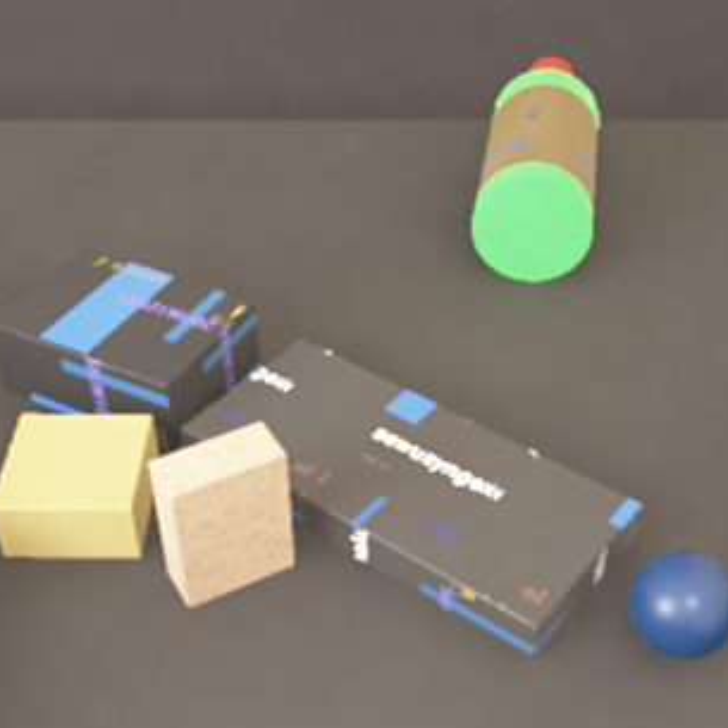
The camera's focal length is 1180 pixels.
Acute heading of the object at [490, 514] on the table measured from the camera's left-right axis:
38°
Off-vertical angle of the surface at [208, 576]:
0°
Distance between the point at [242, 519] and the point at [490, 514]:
10.7 centimeters
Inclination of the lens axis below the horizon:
38°
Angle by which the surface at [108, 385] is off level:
90°
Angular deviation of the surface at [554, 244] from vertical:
0°
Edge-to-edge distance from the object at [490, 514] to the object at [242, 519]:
1.1 centimeters
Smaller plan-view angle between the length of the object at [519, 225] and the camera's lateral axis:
80°
